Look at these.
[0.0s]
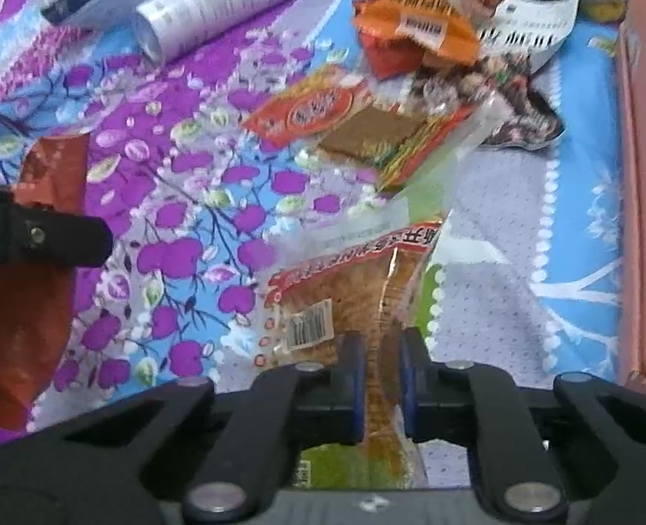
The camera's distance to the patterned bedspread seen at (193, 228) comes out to 11.7 in.
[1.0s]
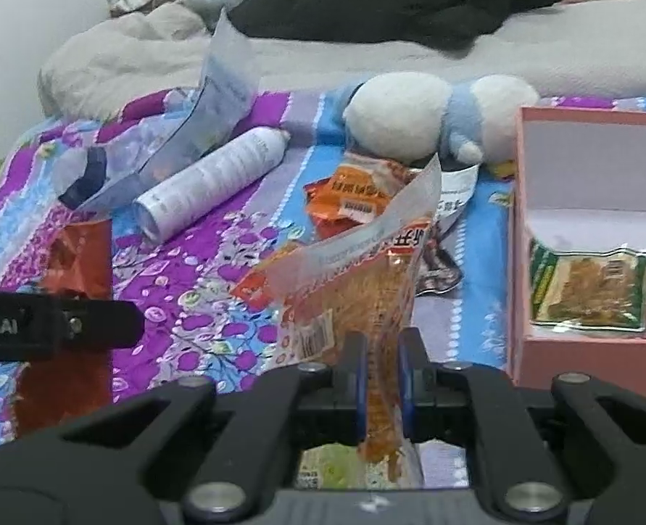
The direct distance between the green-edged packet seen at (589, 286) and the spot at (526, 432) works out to 15.4 in.
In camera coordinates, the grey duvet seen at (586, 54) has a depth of 27.7 in.
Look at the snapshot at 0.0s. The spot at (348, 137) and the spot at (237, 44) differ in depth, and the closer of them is the spot at (348, 137).
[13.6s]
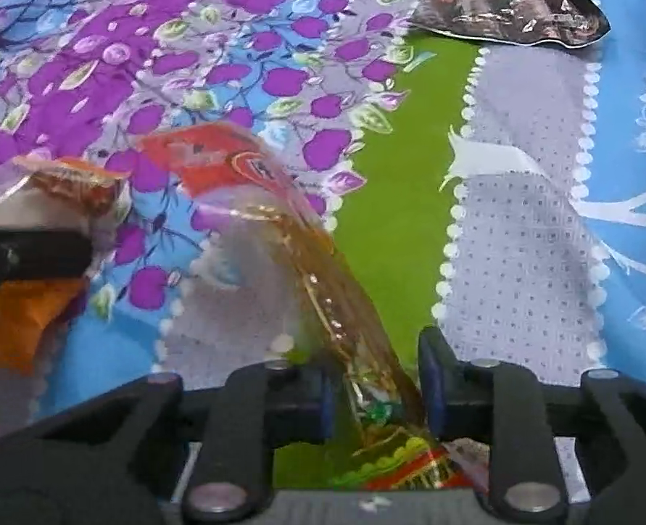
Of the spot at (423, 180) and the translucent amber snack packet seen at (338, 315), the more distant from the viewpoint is the spot at (423, 180).
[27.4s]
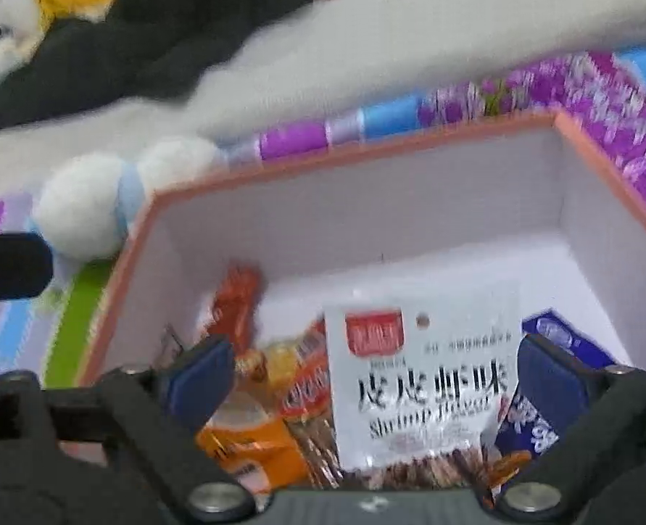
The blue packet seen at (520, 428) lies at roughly 11.8 in from the camera.
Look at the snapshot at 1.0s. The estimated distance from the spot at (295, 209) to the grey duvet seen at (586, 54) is 20.1 in.
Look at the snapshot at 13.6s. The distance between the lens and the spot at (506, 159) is 8.0 in.
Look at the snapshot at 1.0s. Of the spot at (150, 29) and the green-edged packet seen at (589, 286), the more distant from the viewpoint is the spot at (150, 29).
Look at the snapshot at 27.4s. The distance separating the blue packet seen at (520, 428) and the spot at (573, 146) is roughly 7.9 in.
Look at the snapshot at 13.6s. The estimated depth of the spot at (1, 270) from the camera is 5.5 in.
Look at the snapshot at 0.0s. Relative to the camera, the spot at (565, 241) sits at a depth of 10.5 in.
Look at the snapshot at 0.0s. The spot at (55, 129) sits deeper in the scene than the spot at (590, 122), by 2.6 in.
